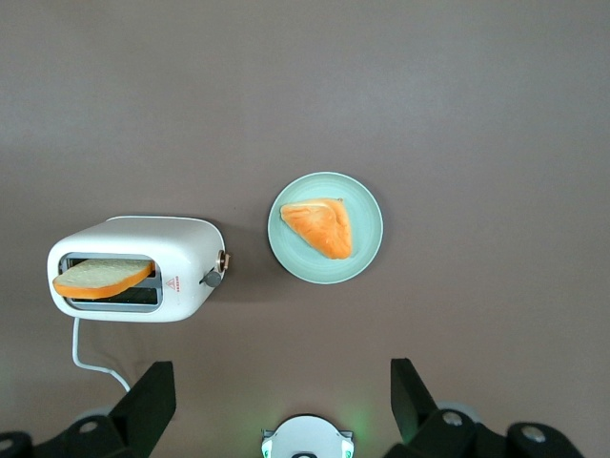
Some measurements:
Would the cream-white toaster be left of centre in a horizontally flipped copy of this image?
No
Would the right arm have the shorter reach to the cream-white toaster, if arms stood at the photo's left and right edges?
No
